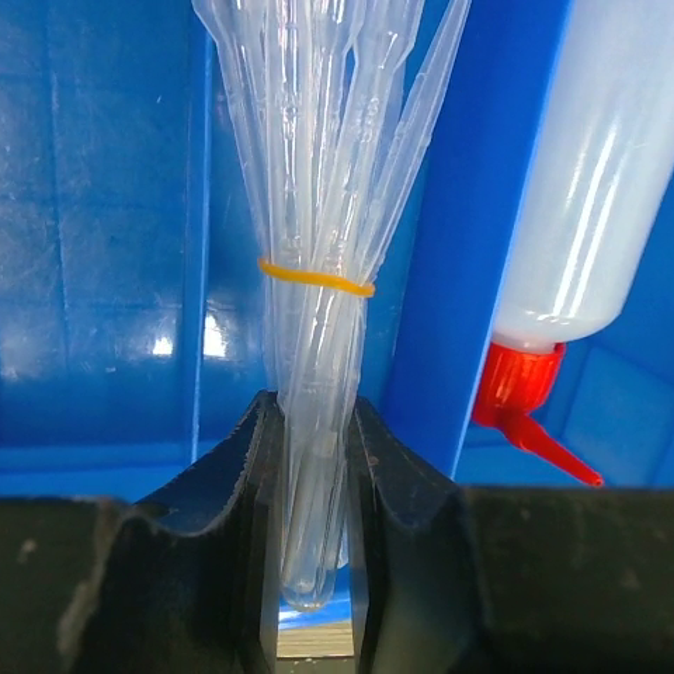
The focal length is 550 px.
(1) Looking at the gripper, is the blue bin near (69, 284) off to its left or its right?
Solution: left
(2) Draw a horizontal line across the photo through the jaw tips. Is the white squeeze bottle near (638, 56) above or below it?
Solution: Above.
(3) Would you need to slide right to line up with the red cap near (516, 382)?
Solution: Yes.
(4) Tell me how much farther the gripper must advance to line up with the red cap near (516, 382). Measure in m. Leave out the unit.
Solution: 0.026
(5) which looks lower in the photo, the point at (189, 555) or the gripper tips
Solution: The point at (189, 555).
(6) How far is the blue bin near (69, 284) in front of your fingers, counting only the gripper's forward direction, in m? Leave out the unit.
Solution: 0.047
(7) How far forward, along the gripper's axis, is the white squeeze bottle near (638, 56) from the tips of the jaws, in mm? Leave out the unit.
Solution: 62
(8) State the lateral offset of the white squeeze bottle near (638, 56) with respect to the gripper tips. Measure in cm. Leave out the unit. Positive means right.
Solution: 8.4
